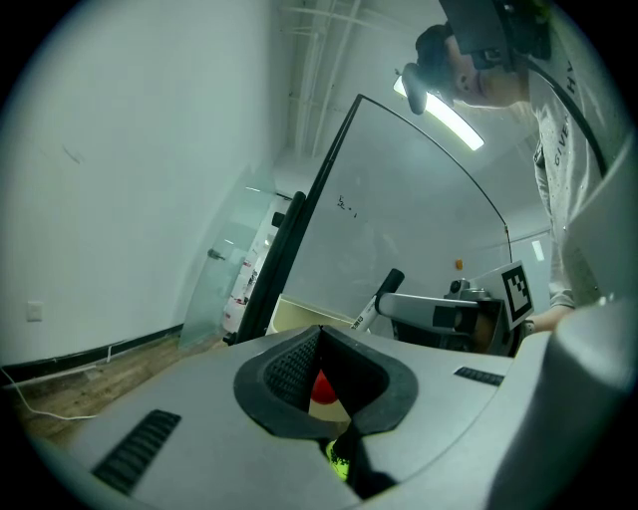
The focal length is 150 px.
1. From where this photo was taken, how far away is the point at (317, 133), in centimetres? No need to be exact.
230 cm
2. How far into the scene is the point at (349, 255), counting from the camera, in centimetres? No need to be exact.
27 cm
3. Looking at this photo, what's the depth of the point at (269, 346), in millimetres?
74 mm
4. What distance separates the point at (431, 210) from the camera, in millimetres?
362 mm
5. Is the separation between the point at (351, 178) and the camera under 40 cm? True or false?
true
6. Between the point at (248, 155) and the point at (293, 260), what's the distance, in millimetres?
2170 mm
